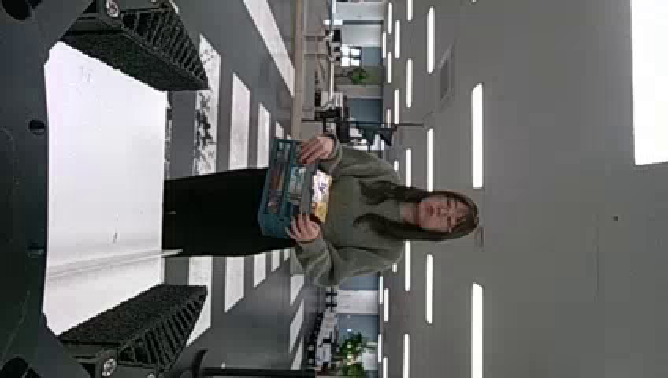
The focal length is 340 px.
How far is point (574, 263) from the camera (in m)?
2.373
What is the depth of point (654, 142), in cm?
174.7
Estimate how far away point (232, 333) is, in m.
3.336
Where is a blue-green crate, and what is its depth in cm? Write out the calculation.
Location: (284, 161)
Edge pixels: (280, 236), (296, 141)
Span in the image = √((296 − 280)² + (236 − 141)²) = 96 px
True span ≈ 32.6 cm
Depth = focal length × true span ÷ span in the image = 340 × 32.6 ÷ 96 = 115.5 cm
